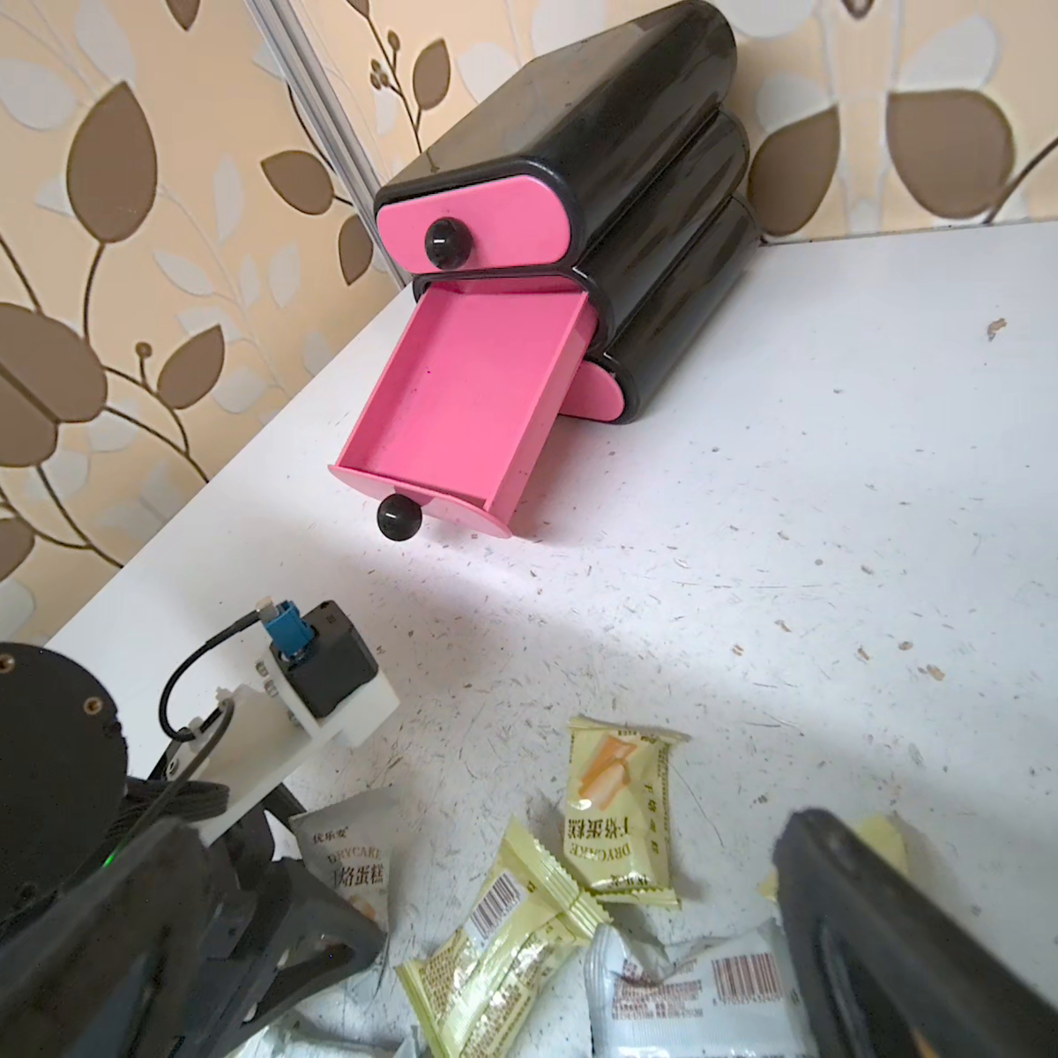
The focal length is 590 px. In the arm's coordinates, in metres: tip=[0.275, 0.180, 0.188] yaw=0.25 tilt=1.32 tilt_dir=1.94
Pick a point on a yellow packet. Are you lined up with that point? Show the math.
Yellow packet: at (616, 777)
Spot straight below the gripper: (698, 1054)
Gap right in the picture ≈ -0.008 m
Gap up in the picture ≈ 0.085 m
Picture right, in the arm's axes = (cos(yaw), sin(yaw)) = (cos(0.25), sin(0.25)) = (0.969, 0.247)
Picture up, in the arm's axes = (-sin(yaw), cos(yaw)) = (-0.247, 0.969)
Move = gap right * picture right + gap up * picture up = -0.008 * (0.969, 0.247) + 0.085 * (-0.247, 0.969) = (-0.029, 0.080) m
Target = tip + move = (0.275, 0.180) + (-0.029, 0.080) = (0.246, 0.260) m
Distance to move = sqrt((-0.029)^2 + 0.080^2) = 0.085 m
Lined up (within 0.02 m)? 0.085 >= 0.02, so no
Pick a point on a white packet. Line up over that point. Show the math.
White packet: at (704, 1004)
Spot straight below the gripper: (698, 1054)
Gap right in the picture ≈ 0.008 m
Gap up in the picture ≈ 0.009 m
Picture right, in the arm's axes = (cos(yaw), sin(yaw)) = (cos(0.25), sin(0.25)) = (0.969, 0.247)
Picture up, in the arm's axes = (-sin(yaw), cos(yaw)) = (-0.247, 0.969)
Move = gap right * picture right + gap up * picture up = 0.008 * (0.969, 0.247) + 0.009 * (-0.247, 0.969) = (0.006, 0.011) m
Target = tip + move = (0.275, 0.180) + (0.006, 0.011) = (0.281, 0.191) m
Distance to move = sqrt(0.006^2 + 0.011^2) = 0.013 m
Lined up already (within 0.02 m)? 0.013 < 0.02, so yes
